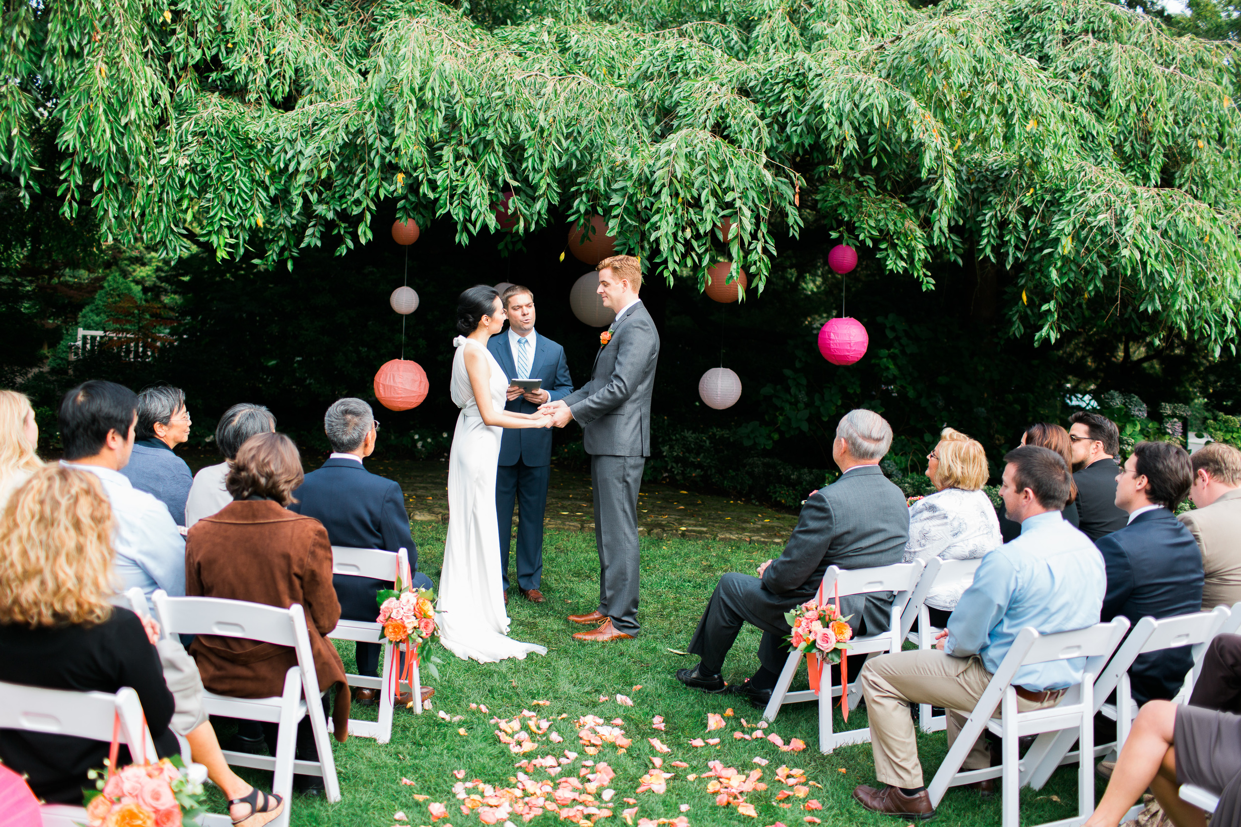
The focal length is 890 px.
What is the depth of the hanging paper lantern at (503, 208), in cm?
712.9
